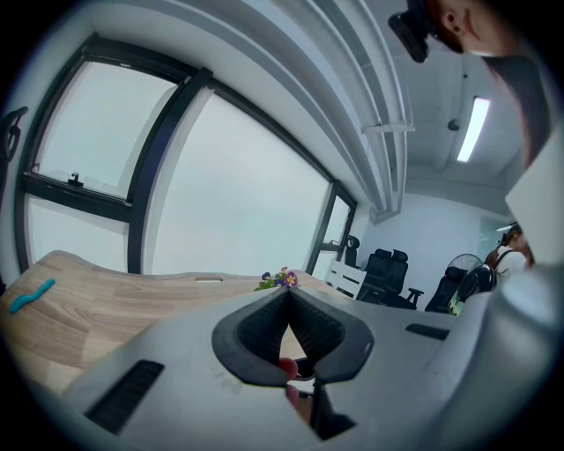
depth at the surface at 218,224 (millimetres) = 863
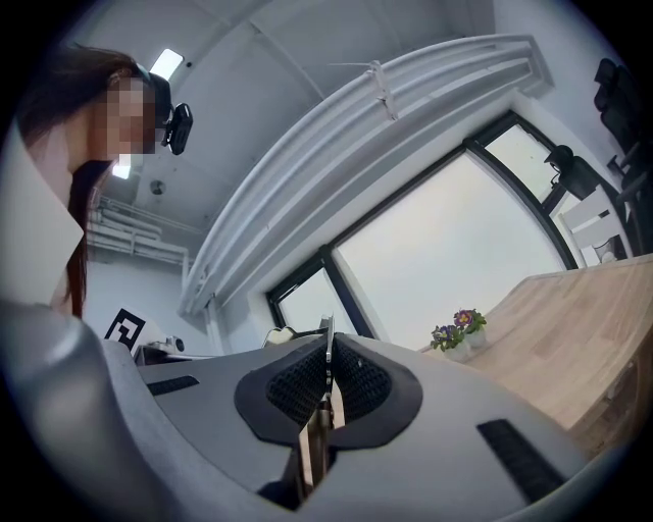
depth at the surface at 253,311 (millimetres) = 1485
